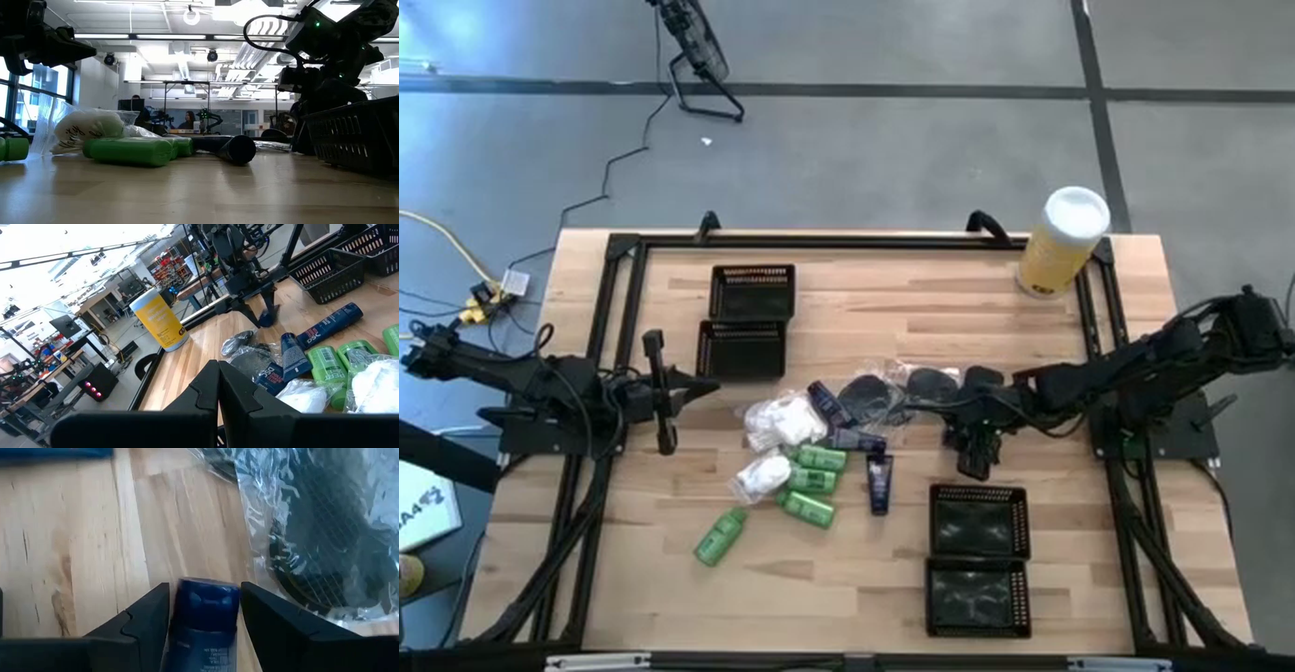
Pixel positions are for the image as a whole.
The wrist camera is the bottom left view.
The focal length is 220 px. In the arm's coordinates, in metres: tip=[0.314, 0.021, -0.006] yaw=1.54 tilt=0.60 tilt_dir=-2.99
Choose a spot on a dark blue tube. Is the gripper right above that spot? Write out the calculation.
Dark blue tube: at (204, 619)
Spot straight below the gripper: (209, 589)
Gap right in the image ≈ -0.002 m
Gap up in the image ≈ -0.013 m
Image right, in the arm's axes = (cos(yaw), sin(yaw)) = (cos(1.54), sin(1.54)) = (0.031, 1.000)
Image up, in the arm's axes = (-sin(yaw), cos(yaw)) = (-1.000, 0.031)
Move = gap right × image right + gap up × image up = -0.002 × (0.031, 1.000) + (-0.013) × (-1.000, 0.031) = (0.013, -0.002) m
Target = tip + move = (0.314, 0.021) + (0.013, -0.002) = (0.327, 0.019) m
Length of the move = √(0.013² + (-0.002)²) = 0.013 m
Lined up (within 0.02 m)? 0.013 < 0.02, so yes
